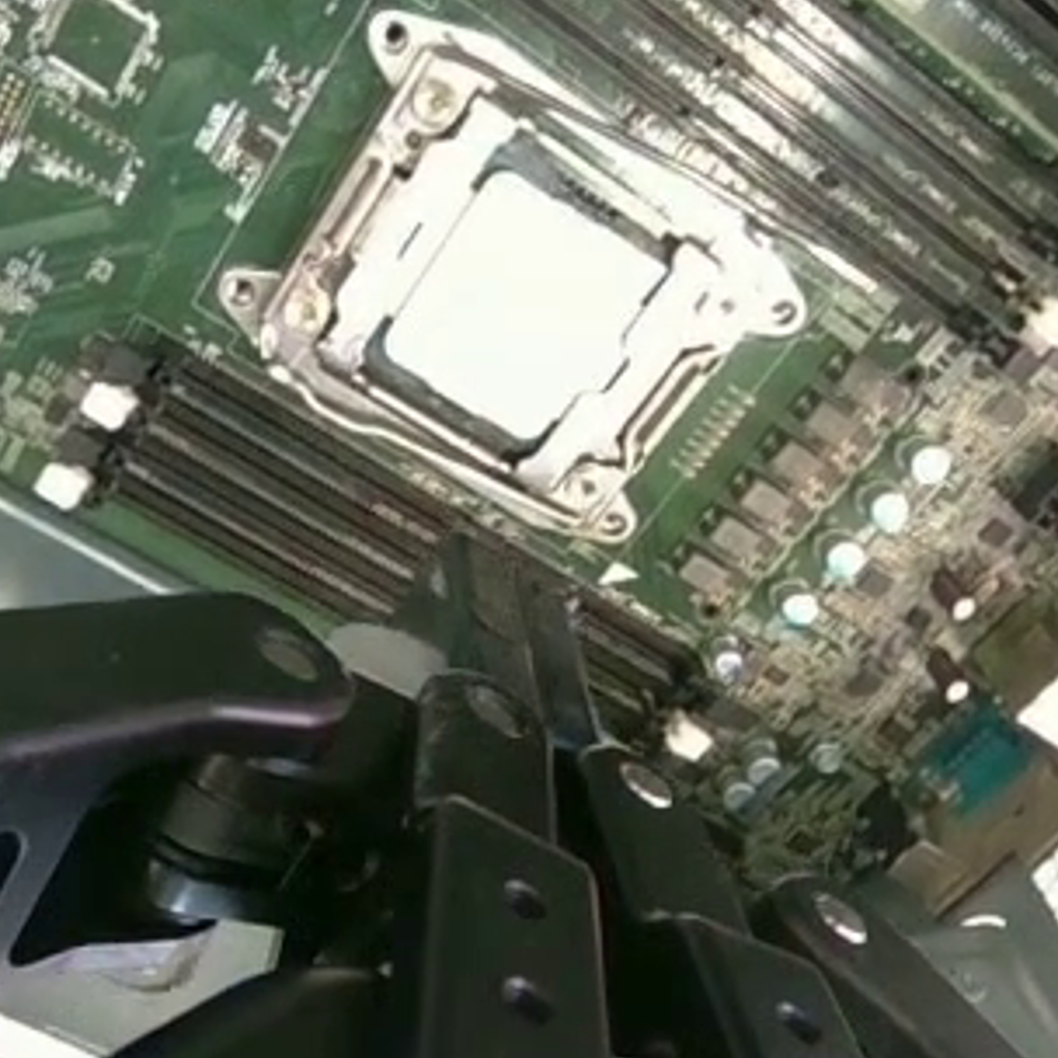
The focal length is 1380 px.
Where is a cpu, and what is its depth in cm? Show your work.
Position in the image: (530, 311)
Edges: (459, 410), (581, 215)
Apparent span = √((581 - 459)² + (410 - 215)²) = 230 px
Real span ≈ 4.5 cm
Depth = focal length · real span / apparent span = 1380 · 4.5 / 230 = 27.0 cm
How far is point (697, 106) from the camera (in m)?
0.259
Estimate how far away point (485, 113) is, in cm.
25.6
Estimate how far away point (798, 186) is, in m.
0.266
